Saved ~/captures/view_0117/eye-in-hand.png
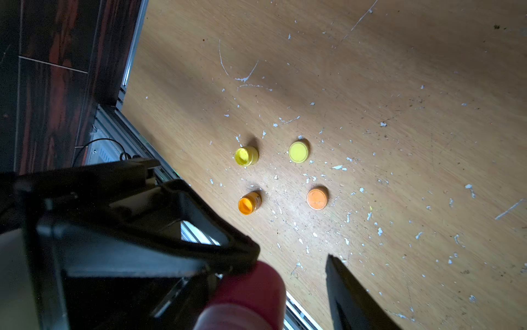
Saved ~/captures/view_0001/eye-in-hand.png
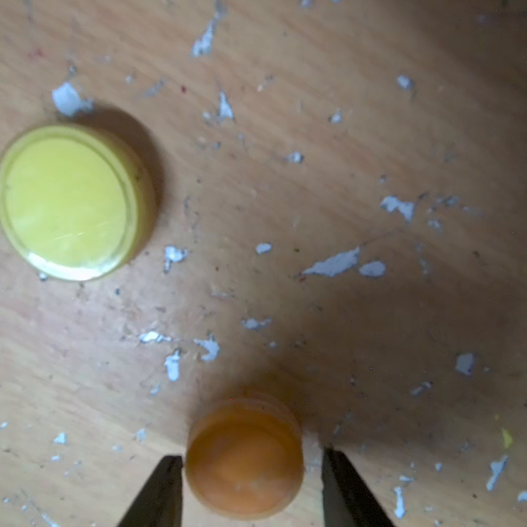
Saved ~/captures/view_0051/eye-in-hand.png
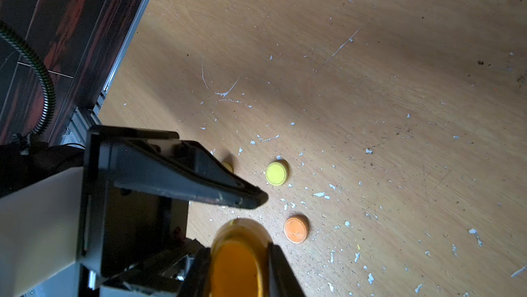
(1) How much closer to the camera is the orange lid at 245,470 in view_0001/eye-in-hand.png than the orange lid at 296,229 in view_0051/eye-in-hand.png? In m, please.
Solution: 0.210 m
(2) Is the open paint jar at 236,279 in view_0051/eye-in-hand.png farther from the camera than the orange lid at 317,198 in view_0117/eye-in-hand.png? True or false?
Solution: false
